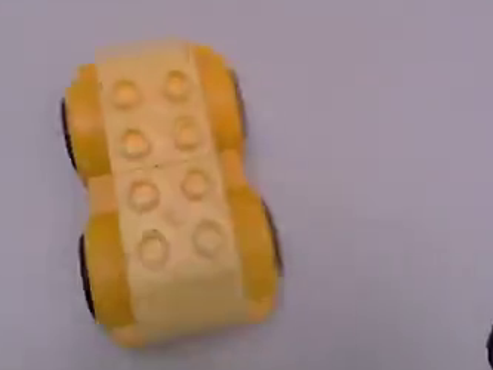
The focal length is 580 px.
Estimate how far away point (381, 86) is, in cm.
22.6
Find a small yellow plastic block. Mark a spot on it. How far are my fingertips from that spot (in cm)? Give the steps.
Where the fingertips would meet: pixel (219, 330), depth ≈ 9.5 cm
Small yellow plastic block: pixel (181, 252), depth ≈ 16.3 cm
Forward = object depth - fingertip depth = 16.3 - 9.5 = 6.8 cm
Right of the fingertips ≈ -1.0 cm
Down from the fingertips ≈ 0.3 cm
Total distance = sqrt(forward^2 + right^2 + down^2) = sqrt(6.8^2 + (-1.0)^2 + 0.3^2) = 6.9 cm
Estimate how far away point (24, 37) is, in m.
0.228
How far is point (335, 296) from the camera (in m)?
0.196
